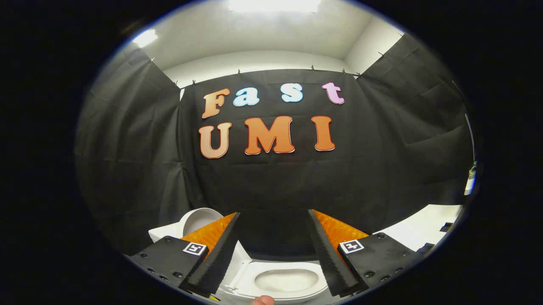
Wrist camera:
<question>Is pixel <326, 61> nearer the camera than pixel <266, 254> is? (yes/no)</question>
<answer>No</answer>
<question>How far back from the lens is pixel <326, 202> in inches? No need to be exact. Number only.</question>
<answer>41</answer>
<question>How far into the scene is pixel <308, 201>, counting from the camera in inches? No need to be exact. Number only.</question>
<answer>41</answer>
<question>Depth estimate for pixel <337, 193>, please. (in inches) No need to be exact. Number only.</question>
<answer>40</answer>
